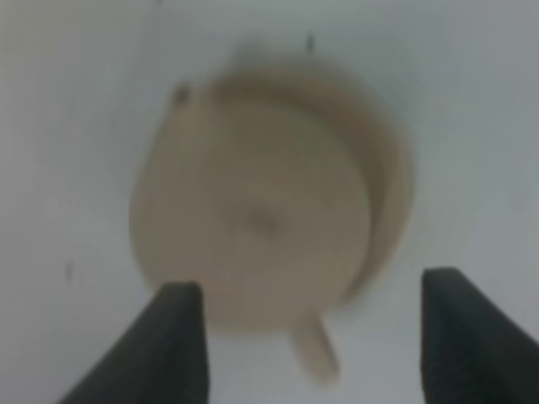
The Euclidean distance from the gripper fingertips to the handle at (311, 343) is 19 cm.
